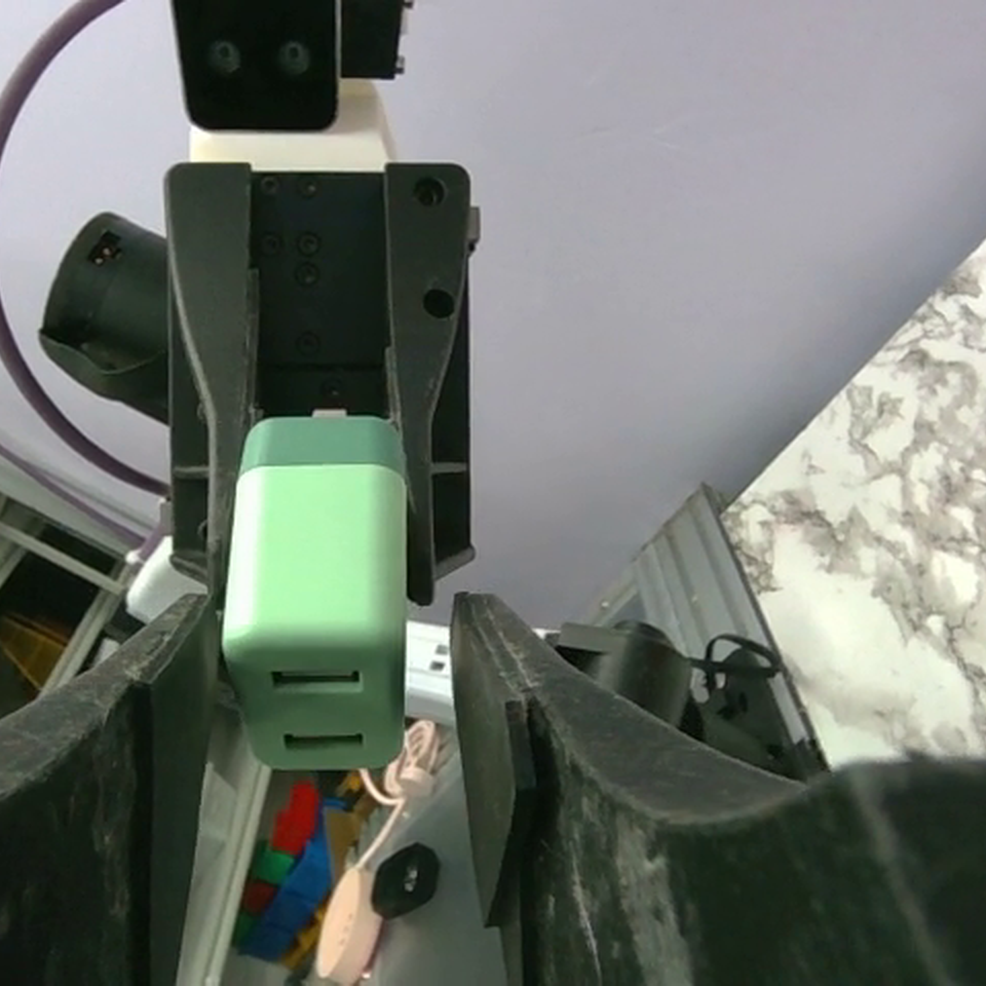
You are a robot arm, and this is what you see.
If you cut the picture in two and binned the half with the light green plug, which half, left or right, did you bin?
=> left
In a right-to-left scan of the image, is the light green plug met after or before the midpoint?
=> after
